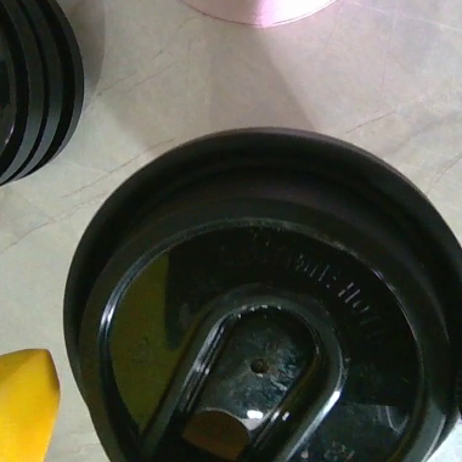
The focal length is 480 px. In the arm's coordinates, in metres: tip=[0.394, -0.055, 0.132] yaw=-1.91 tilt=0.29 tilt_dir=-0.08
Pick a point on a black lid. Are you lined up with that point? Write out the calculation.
Black lid: at (269, 314)
Spot straight below the gripper: (258, 374)
Offset right in the image ≈ 0.002 m
Offset up in the image ≈ 0.015 m
Image right, in the arm's axes = (cos(yaw), sin(yaw)) = (cos(-1.91), sin(-1.91)) = (-0.333, -0.943)
Image up, in the arm's axes = (-sin(yaw), cos(yaw)) = (0.943, -0.333)
Move = offset right × image right + offset up × image up = 0.002 × (-0.333, -0.943) + 0.015 × (0.943, -0.333) = (0.013, -0.007) m
Target = tip + move = (0.394, -0.055) + (0.013, -0.007) = (0.407, -0.062) m
Length of the move = √(0.013² + (-0.007)²) = 0.015 m
Lined up (within 0.02 m)? 0.015 < 0.02, so yes
